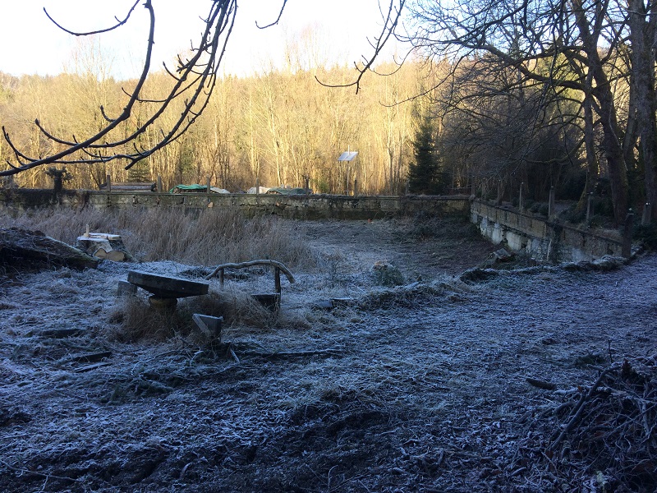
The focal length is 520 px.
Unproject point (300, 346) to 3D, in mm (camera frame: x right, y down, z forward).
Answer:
(-222, 806, 4191)

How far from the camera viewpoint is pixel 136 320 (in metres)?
4.50

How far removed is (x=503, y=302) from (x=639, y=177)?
30.6ft

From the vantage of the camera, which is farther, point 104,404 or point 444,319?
point 444,319

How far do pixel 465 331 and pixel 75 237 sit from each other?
31.9 ft

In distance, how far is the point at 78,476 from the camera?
7.80ft

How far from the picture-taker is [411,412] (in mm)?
2936

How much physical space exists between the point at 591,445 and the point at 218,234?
10.7m

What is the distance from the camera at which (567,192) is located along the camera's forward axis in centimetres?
1859

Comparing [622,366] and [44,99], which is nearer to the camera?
[622,366]

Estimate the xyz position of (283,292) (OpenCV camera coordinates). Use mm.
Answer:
(-534, 553, 6188)

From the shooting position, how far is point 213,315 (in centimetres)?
481

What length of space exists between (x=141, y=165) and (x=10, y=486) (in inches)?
1219

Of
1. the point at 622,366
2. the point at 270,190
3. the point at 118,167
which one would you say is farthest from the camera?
the point at 118,167

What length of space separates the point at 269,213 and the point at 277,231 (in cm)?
1078

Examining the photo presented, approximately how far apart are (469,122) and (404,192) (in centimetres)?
1145

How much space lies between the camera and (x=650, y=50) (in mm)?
9609

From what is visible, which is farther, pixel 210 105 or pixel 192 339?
pixel 210 105

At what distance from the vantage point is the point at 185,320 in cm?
457

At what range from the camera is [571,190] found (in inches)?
728

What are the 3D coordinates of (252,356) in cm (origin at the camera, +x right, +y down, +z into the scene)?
(-57, 83, 393)

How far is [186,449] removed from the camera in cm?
258

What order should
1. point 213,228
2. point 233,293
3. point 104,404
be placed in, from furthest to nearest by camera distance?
point 213,228
point 233,293
point 104,404
